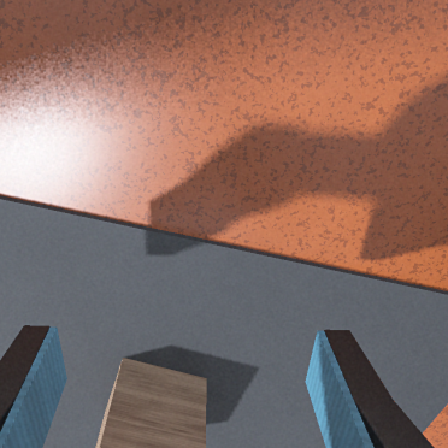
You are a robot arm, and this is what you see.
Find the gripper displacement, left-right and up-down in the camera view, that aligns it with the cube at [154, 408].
0.016 meters to the left, 0.065 meters down

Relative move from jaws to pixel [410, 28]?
0.071 meters to the right, 0.090 meters up, 0.050 meters forward

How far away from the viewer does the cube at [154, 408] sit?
around 0.169 meters

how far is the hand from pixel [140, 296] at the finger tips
around 0.059 meters

